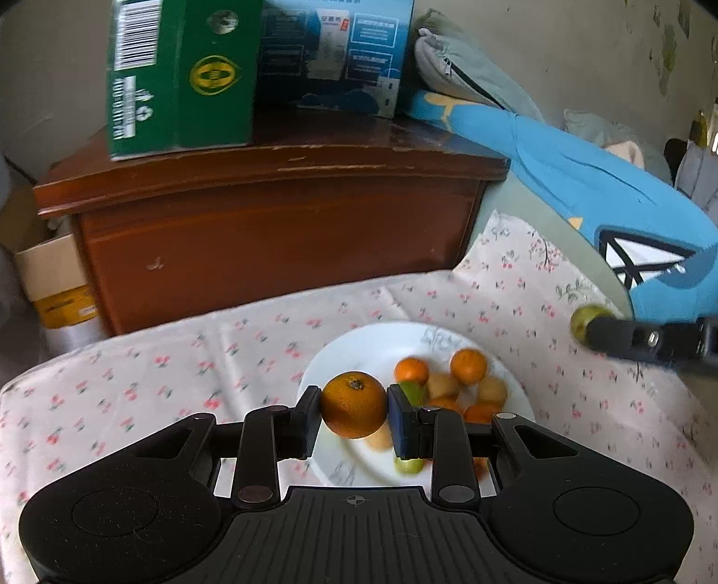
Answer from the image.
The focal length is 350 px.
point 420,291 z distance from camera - 40.8 centimeters
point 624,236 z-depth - 26.7 centimeters
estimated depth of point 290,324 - 33.4 centimeters
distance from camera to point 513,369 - 33.1 centimeters
